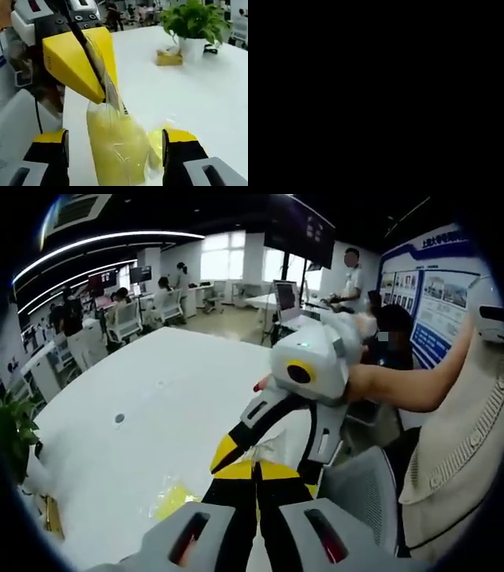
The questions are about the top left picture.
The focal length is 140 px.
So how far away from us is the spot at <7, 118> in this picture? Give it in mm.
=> Maybe 228 millimeters.
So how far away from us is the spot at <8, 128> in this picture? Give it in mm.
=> Maybe 221 millimeters.
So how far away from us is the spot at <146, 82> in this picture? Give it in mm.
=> Maybe 558 millimeters.
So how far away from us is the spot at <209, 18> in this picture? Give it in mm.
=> Maybe 485 millimeters.
